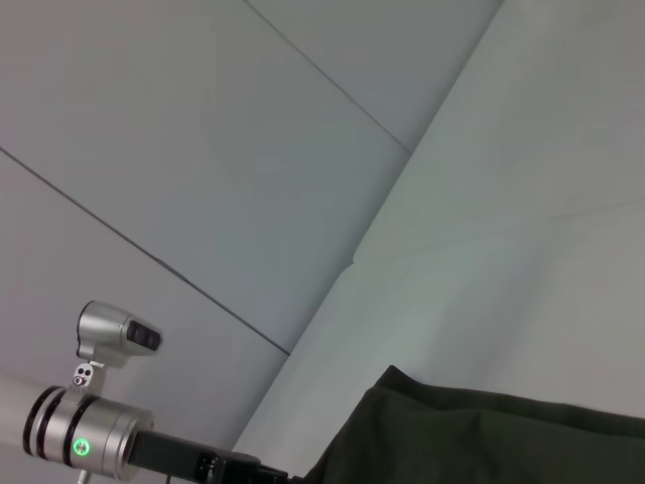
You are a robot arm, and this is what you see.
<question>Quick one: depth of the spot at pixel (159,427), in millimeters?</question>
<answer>784 millimeters</answer>
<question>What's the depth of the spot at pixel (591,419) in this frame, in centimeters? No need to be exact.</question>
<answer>36 centimeters</answer>
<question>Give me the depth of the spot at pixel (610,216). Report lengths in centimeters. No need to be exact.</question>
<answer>48 centimeters</answer>
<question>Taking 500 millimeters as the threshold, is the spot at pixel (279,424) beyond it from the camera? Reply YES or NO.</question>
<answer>YES</answer>
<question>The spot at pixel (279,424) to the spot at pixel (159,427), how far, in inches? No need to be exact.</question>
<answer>7 inches</answer>
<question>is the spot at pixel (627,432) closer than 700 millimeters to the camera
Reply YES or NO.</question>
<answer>YES</answer>
